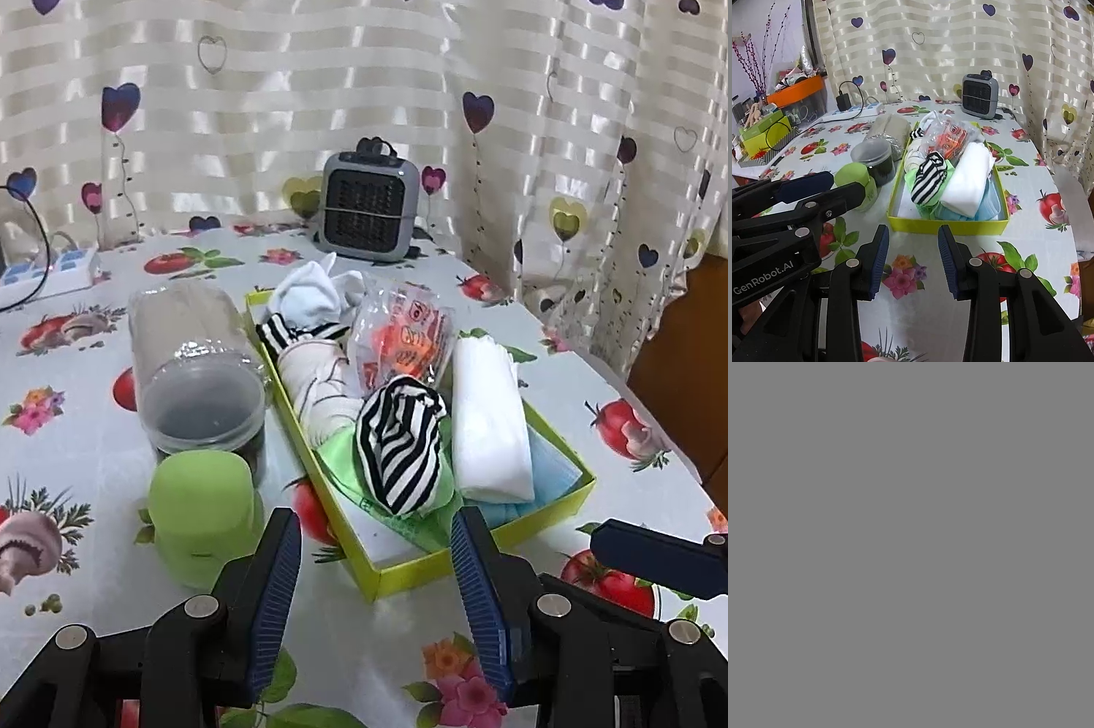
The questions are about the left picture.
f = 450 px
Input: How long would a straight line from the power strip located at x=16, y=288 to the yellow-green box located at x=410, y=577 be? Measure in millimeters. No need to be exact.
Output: 523mm
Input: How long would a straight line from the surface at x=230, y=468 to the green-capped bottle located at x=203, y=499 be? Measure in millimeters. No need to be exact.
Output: 21mm
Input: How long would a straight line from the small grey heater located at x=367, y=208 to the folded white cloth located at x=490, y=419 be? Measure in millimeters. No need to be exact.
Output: 354mm
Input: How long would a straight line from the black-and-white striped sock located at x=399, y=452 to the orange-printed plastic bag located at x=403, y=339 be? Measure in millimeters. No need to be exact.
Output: 83mm
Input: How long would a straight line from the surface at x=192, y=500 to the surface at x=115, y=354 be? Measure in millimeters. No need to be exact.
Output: 238mm
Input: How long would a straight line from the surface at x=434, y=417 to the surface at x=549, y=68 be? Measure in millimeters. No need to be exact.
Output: 546mm
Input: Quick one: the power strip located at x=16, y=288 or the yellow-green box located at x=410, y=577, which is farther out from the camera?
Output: The power strip
